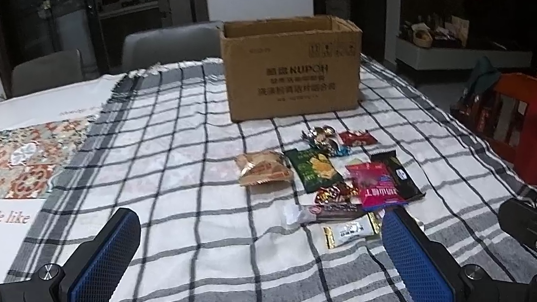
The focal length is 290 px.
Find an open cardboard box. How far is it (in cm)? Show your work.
Pixel: (293, 68)
Opposite edges: (224, 73), (359, 58)
Span in the image = √((359 − 224)² + (73 − 58)²) = 136 px
Actual span ≈ 22.9 cm
Depth = focal length × actual span ÷ span in the image = 290 × 22.9 ÷ 136 = 48.8 cm
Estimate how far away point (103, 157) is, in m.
0.445
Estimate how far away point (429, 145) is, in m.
0.408
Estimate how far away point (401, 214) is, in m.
0.097
